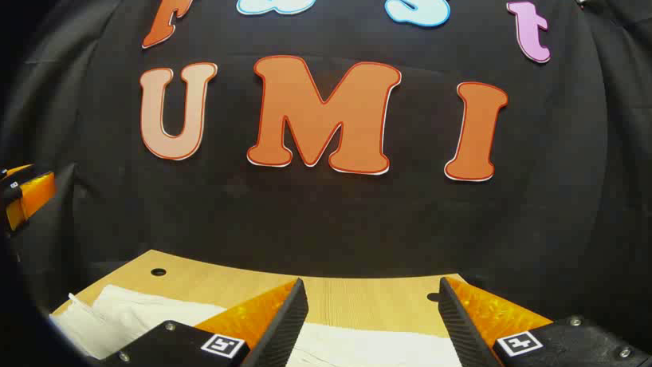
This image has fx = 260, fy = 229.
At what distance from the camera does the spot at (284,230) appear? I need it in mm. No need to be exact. 733 millimetres, roughly.
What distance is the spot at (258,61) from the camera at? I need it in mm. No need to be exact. That's 585 millimetres.
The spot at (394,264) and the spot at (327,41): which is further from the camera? That's the spot at (394,264).
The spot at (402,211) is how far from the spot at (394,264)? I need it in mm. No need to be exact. Close to 200 millimetres.
